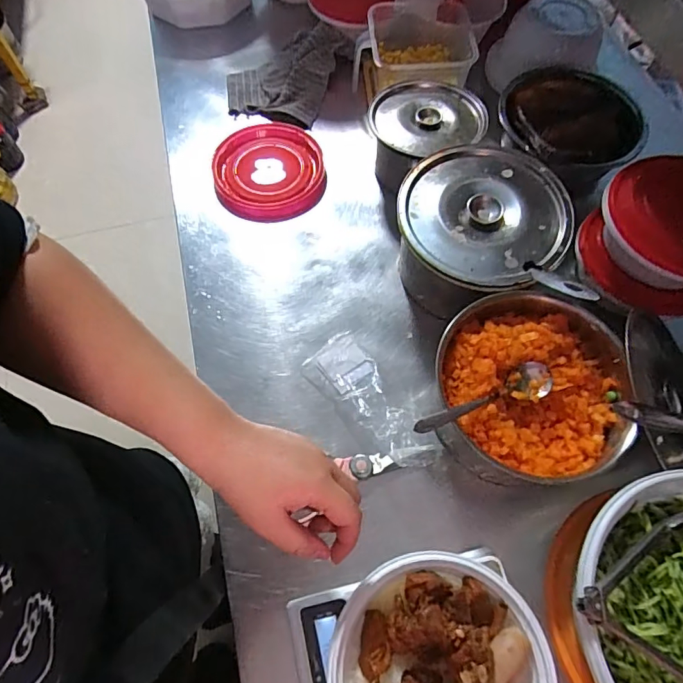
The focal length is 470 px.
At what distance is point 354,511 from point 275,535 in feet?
0.20

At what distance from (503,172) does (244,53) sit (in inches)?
21.11

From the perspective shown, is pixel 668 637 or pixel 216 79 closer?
pixel 668 637

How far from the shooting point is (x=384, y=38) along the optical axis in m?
0.79

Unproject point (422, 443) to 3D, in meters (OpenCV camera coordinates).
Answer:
(0.088, 0.111, 0.516)

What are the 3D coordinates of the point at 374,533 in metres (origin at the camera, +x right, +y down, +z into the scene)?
(0.034, 0.201, 0.493)

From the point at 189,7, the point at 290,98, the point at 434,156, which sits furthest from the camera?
the point at 189,7

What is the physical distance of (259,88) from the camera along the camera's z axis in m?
0.78

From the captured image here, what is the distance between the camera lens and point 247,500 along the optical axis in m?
0.35

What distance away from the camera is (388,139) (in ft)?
2.06

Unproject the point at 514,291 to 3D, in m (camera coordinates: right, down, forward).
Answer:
(0.184, -0.053, 0.502)

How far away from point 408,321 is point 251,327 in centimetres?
20.1

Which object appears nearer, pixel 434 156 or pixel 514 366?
pixel 514 366

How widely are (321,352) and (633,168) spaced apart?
42.5 cm

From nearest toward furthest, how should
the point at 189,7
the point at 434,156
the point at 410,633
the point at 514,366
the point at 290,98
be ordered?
the point at 410,633 → the point at 514,366 → the point at 434,156 → the point at 290,98 → the point at 189,7

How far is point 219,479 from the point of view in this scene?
0.35m

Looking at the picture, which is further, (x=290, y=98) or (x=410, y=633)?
(x=290, y=98)

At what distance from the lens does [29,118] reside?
6.717 feet

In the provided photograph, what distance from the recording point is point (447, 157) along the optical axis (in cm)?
58.3

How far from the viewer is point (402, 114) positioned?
64.5 cm

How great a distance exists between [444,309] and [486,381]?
138 mm

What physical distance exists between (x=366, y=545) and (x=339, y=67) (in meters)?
0.72

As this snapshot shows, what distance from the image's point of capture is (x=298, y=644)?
441 mm
